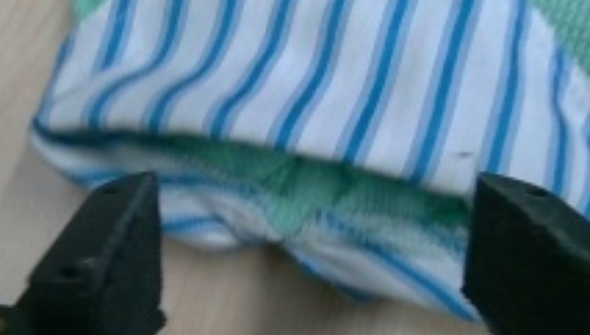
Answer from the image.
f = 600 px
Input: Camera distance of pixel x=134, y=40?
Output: 14.6 centimetres
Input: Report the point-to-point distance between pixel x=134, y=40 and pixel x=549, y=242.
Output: 10.6 centimetres
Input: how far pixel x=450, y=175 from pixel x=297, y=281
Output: 4.7 centimetres
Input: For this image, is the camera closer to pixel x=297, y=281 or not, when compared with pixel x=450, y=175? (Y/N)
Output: N
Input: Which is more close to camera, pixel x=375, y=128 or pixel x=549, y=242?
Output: pixel x=549, y=242
